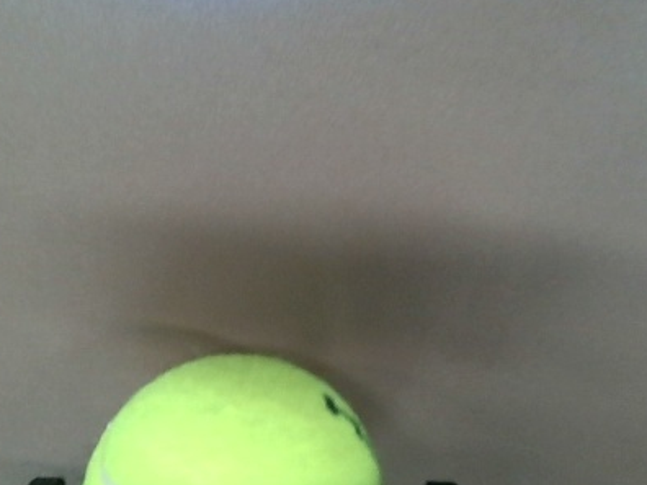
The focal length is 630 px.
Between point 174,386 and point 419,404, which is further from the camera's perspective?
point 419,404

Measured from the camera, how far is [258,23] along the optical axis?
135 mm

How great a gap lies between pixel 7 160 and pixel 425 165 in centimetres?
9.3

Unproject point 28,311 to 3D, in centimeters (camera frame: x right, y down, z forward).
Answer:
(-7.0, 1.6, 14.5)

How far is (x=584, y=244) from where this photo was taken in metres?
0.151

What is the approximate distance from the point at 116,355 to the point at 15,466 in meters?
0.042

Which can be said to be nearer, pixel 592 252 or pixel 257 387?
pixel 257 387

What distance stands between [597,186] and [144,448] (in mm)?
114

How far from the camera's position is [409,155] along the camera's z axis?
0.471 ft

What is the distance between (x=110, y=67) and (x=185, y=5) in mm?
21

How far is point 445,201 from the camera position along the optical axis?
14.7 centimetres

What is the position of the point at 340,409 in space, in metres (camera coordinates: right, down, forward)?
(0.004, 0.036, 0.136)

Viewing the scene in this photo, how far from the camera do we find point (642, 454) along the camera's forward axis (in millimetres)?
162

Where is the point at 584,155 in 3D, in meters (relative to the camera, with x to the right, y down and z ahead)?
(0.059, -0.019, 0.146)

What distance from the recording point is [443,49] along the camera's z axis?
13.8 centimetres

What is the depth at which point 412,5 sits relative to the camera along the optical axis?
136 millimetres

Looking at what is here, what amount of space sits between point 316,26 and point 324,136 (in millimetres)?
23

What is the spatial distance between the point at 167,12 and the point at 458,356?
0.339 feet

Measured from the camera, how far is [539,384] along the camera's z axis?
6.25 inches

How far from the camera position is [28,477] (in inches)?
6.15

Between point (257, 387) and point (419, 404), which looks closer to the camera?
point (257, 387)
